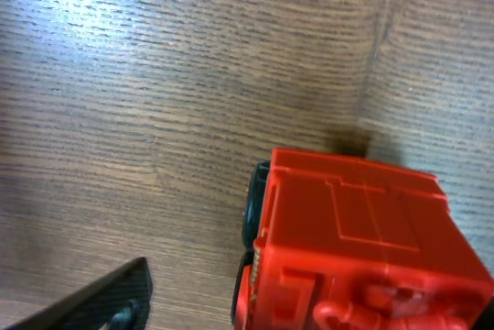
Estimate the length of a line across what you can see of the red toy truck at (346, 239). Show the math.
True size ≈ 4.5 cm
Edge pixels: (255, 239), (464, 239)
Size in pixels = 464 − 255 = 209 px
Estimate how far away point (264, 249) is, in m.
0.056
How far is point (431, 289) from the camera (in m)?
0.055
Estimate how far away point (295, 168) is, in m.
0.080
